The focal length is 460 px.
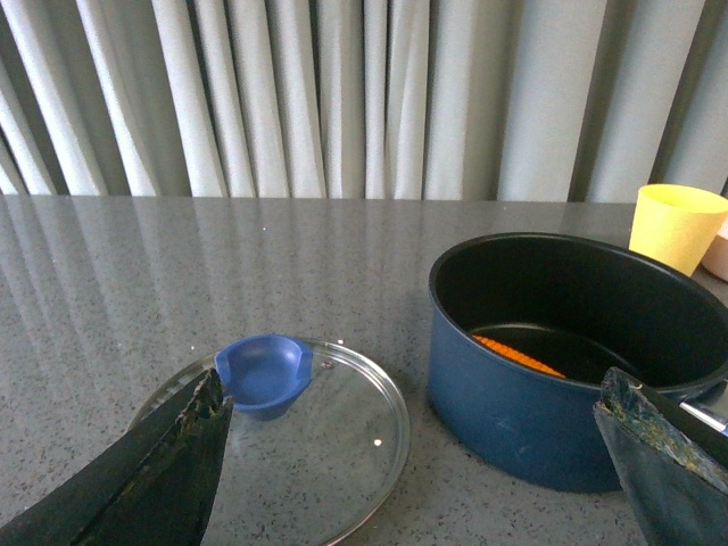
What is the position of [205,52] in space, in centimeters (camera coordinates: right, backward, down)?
(-19.6, -55.9, -28.2)

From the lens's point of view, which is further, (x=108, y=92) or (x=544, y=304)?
(x=108, y=92)

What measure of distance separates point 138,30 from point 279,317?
43.4cm

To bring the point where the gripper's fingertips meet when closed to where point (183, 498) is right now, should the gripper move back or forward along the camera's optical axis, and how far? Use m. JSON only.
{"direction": "back", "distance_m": 0.021}

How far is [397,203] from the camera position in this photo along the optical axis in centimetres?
66.0

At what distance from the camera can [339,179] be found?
64.9 centimetres

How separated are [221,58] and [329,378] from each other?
1.451 ft

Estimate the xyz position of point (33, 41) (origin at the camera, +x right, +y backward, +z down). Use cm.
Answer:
(-39.8, -54.4, -28.8)

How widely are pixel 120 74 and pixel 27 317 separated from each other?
0.336 metres

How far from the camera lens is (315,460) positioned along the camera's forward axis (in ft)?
0.873

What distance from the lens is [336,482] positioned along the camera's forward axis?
0.828 feet

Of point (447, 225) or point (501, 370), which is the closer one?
point (501, 370)

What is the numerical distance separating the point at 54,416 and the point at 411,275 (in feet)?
1.049

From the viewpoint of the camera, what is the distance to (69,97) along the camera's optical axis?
1.947 ft

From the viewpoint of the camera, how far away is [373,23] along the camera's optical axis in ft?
1.774

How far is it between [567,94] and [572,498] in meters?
0.513

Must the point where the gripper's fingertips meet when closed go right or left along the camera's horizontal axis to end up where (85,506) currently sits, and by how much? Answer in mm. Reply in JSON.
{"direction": "left", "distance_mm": 47}

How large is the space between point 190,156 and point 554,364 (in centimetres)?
53.8

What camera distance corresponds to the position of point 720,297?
1.421 feet

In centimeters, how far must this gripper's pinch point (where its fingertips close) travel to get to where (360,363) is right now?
23.4

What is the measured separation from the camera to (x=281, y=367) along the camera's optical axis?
0.269m

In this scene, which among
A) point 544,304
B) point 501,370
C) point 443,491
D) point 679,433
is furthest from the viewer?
point 544,304

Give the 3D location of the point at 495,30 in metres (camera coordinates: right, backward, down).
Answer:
(0.167, -0.568, -0.315)

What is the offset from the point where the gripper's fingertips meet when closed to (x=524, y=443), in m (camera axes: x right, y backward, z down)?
(0.075, -0.132, 0.063)

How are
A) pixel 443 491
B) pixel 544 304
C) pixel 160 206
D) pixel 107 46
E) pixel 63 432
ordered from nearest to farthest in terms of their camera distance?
pixel 443 491
pixel 63 432
pixel 544 304
pixel 107 46
pixel 160 206

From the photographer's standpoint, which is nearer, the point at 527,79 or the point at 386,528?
the point at 386,528

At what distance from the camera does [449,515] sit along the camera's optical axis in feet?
0.773
